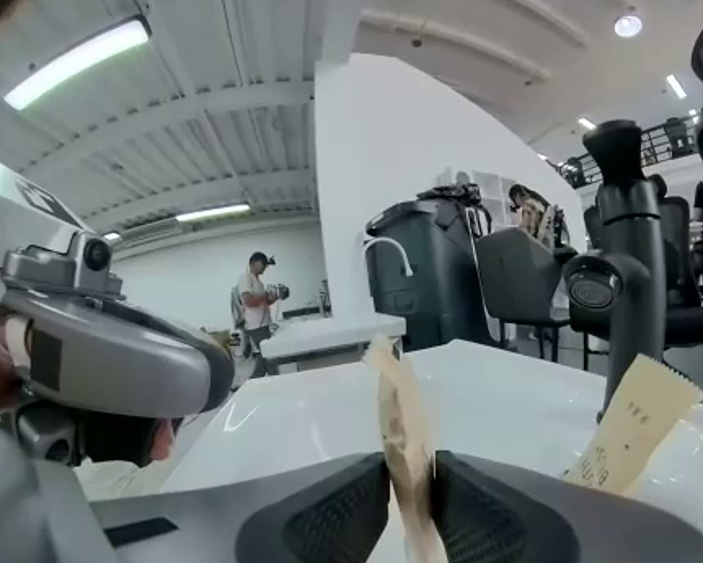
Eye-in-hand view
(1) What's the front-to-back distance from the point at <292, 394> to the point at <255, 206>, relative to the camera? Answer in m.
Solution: Around 3.93 m.
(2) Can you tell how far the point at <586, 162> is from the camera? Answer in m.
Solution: Around 3.99 m.
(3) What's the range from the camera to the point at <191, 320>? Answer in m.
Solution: Around 4.18 m.
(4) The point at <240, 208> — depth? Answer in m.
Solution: Around 4.04 m.
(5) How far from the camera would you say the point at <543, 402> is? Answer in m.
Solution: Around 0.16 m.
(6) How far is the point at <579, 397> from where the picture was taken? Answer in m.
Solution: Around 0.14 m.
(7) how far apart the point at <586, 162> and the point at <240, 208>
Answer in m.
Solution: Around 7.20 m.
